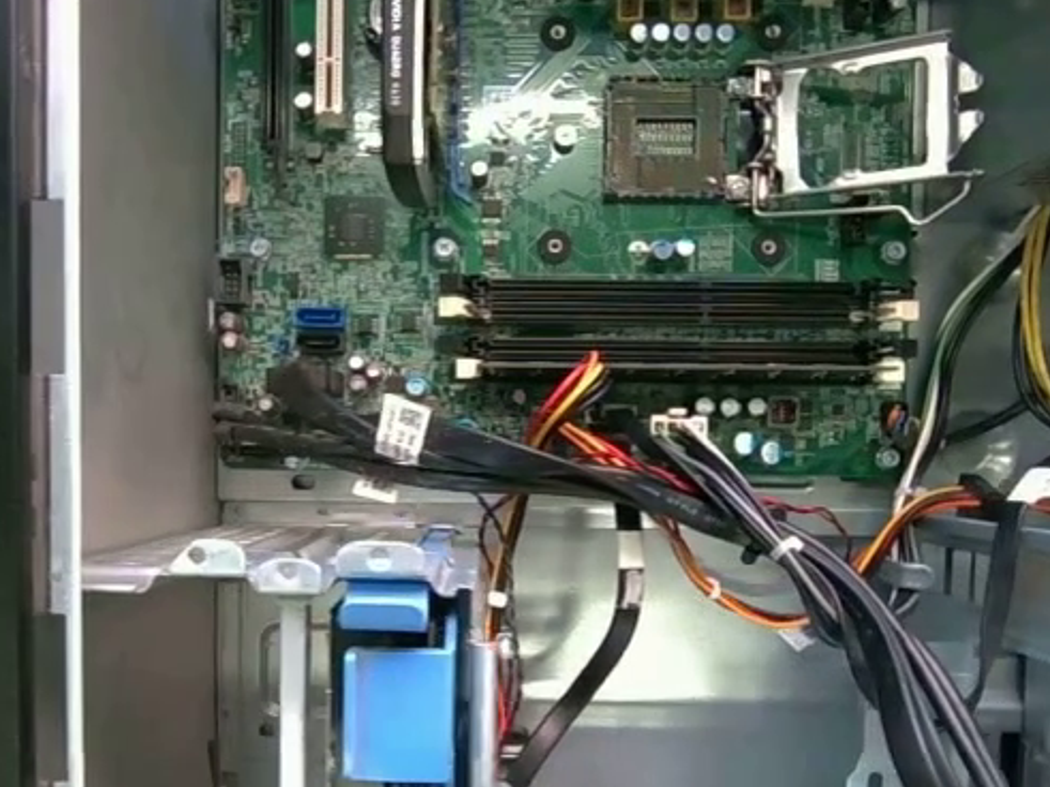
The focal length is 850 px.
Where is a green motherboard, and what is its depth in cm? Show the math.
Pixel: (591, 131)
Endpoints: (220, 210), (904, 224)
Size in the image = √((904 - 220)² + (224 - 210)²) = 684 px
Real size ≈ 24.2 cm
Depth = focal length · real size / size in the image = 850 · 24.2 / 684 = 30.1 cm
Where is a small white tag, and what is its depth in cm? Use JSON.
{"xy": [400, 430], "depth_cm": 23.2}
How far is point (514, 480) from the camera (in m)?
0.237
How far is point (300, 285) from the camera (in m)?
0.304
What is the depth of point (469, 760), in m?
0.178
